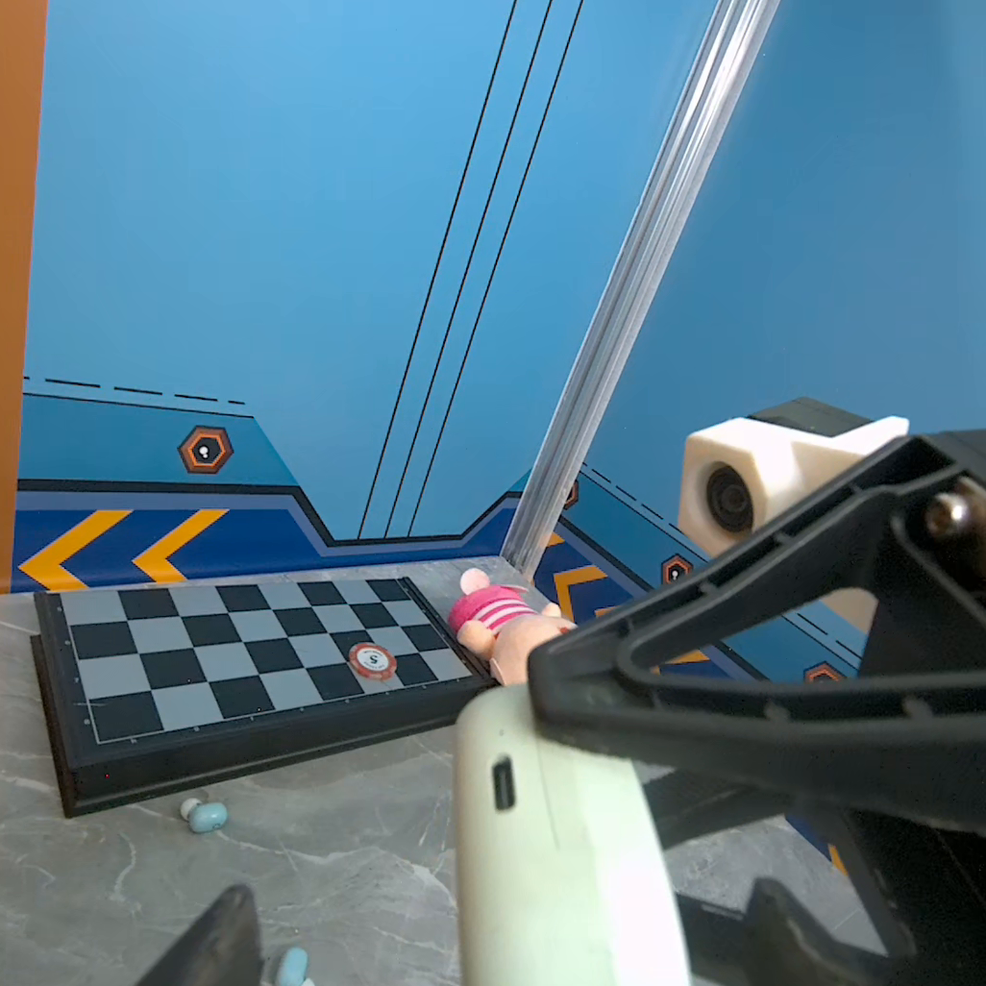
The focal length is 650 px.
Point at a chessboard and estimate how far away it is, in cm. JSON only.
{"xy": [203, 683], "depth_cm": 44.5}
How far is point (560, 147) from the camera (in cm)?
65.1
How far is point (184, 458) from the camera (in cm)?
56.8
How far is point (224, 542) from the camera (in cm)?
63.2
